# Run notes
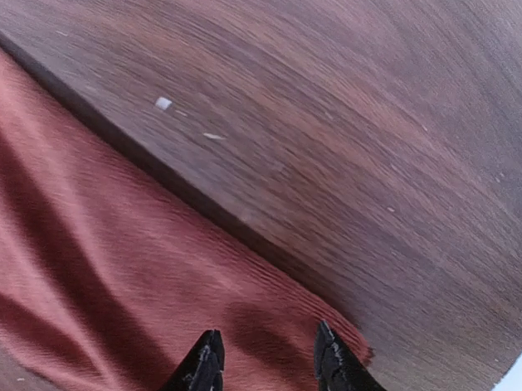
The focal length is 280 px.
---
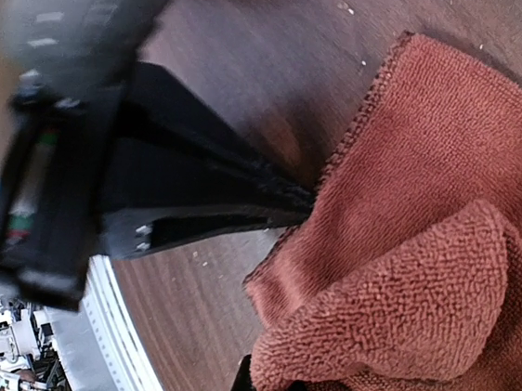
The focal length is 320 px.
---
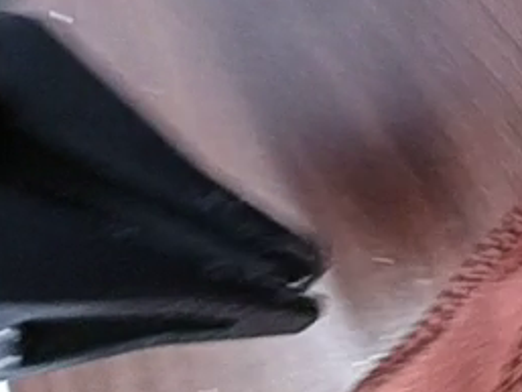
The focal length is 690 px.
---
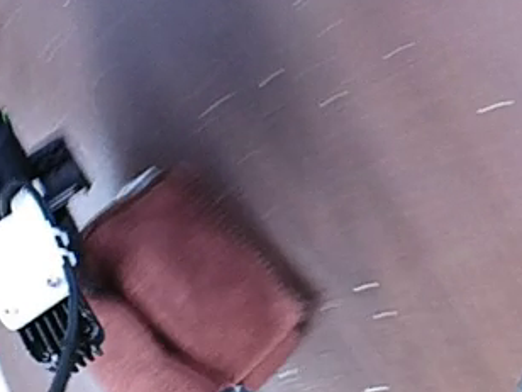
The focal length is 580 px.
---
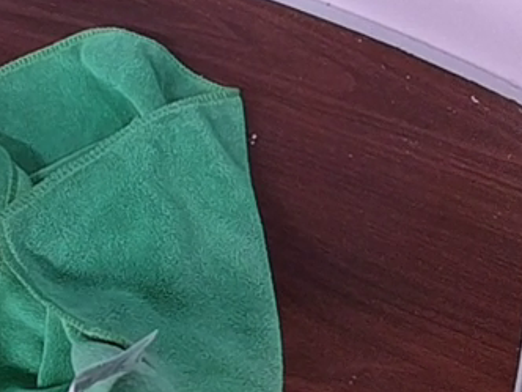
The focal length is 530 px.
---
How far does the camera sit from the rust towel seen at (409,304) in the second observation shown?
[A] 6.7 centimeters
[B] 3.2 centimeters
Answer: A
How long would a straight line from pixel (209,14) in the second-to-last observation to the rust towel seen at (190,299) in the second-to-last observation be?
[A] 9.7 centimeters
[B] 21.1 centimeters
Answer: B
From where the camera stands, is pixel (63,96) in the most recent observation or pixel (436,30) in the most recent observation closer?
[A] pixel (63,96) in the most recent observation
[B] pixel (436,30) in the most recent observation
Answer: A
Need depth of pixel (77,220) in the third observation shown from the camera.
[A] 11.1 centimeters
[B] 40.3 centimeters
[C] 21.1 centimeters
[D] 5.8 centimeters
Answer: A
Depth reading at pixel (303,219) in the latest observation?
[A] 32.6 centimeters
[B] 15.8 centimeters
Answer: A
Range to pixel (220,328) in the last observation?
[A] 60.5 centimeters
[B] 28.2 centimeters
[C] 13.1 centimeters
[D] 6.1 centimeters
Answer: B
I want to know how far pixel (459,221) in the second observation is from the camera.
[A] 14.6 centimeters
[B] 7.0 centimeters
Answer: B
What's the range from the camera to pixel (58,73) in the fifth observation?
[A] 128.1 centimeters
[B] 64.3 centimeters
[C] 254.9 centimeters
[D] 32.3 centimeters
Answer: D
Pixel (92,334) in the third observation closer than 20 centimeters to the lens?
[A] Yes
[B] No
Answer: A
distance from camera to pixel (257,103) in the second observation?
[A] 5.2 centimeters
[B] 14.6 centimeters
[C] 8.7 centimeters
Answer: B
